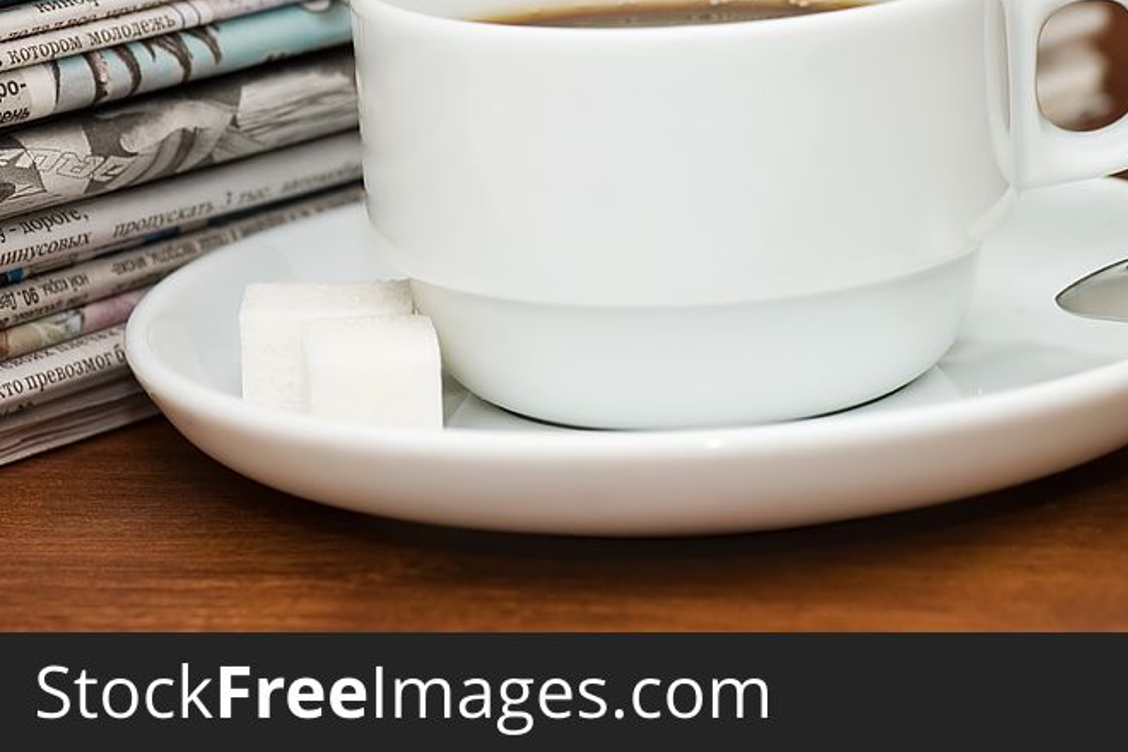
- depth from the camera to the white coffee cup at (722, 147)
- 399 mm
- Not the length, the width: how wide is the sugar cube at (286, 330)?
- 17 mm
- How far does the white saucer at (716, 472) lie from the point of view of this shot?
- 382 mm
